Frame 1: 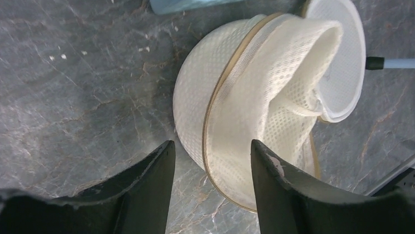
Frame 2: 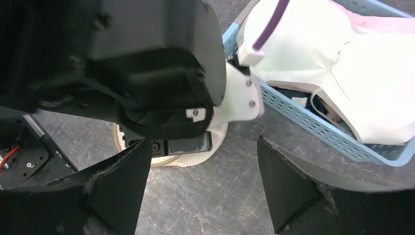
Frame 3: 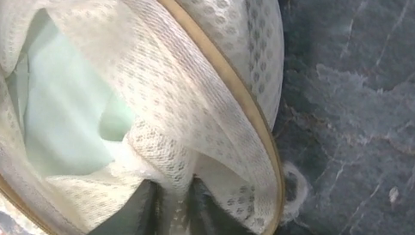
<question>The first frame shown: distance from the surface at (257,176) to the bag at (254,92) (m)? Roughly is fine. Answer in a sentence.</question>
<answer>Taking depth into account, the surface at (257,176) and the bag at (254,92) are 0.06 meters apart.</answer>
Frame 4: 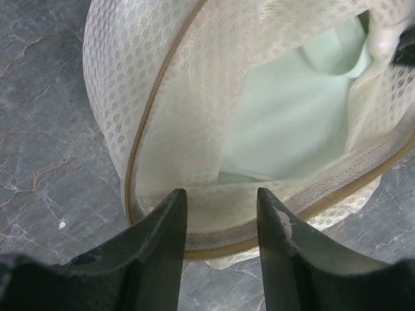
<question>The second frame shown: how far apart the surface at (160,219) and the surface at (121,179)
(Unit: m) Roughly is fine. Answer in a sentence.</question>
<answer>The Euclidean distance from the surface at (160,219) to the surface at (121,179) measures 0.29 meters.</answer>
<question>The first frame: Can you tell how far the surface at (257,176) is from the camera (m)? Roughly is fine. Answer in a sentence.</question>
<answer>From where the picture was taken, the surface at (257,176) is about 0.12 meters away.</answer>
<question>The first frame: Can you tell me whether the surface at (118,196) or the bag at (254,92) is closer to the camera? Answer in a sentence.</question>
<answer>Comparing the surface at (118,196) with the bag at (254,92), the nearer to the camera is the surface at (118,196).</answer>
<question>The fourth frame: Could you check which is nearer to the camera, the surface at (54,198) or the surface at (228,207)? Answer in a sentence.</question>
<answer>Comparing the surface at (54,198) and the surface at (228,207), the smaller distance from the camera belongs to the surface at (228,207).</answer>
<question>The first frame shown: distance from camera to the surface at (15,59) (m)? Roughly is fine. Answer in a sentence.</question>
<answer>The camera is separated from the surface at (15,59) by 0.16 meters.</answer>
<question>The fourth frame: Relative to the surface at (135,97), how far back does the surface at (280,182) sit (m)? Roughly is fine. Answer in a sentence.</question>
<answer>Taking the surface at (135,97) as the reference, the surface at (280,182) is farther away by 0.03 meters.</answer>
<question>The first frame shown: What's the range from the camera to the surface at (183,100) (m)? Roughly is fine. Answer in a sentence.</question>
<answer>The photo places the surface at (183,100) at a depth of 0.20 meters.</answer>
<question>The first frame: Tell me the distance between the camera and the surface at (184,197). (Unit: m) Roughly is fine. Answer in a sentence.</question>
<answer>The camera is separated from the surface at (184,197) by 0.24 meters.</answer>
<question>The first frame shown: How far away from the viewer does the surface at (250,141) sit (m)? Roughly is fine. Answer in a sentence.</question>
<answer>The surface at (250,141) lies at roughly 0.17 meters from the camera.</answer>
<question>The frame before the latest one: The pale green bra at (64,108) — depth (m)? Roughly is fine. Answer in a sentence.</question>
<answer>The pale green bra at (64,108) is at a depth of 0.16 meters.</answer>
